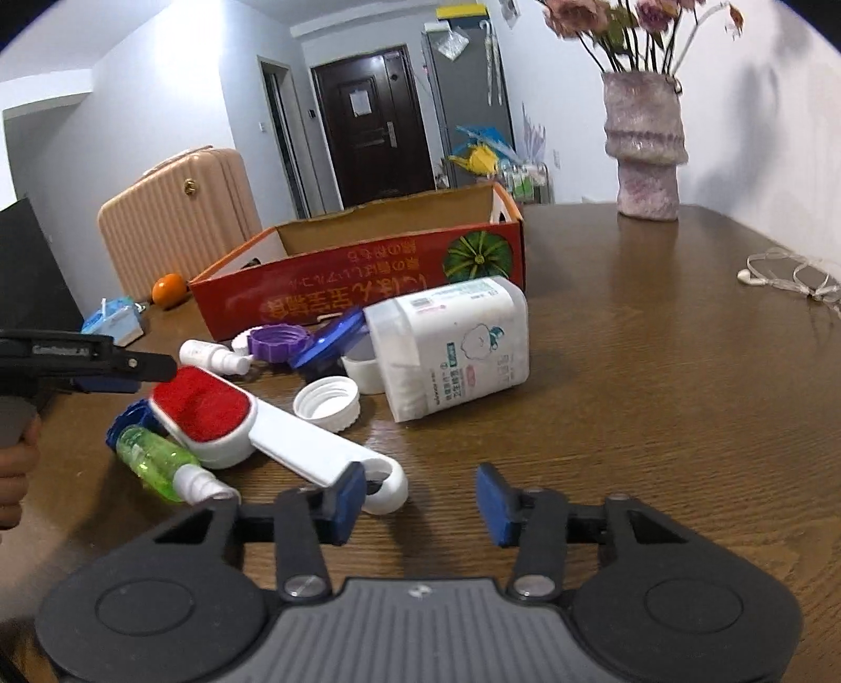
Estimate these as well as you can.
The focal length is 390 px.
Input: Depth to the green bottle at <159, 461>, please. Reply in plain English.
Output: The camera is separated from the green bottle at <159, 461> by 7.5 inches.
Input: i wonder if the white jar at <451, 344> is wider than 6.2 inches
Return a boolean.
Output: False
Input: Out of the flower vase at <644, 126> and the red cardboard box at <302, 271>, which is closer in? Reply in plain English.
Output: When the flower vase at <644, 126> and the red cardboard box at <302, 271> are compared by distance to the camera, the closer is the red cardboard box.
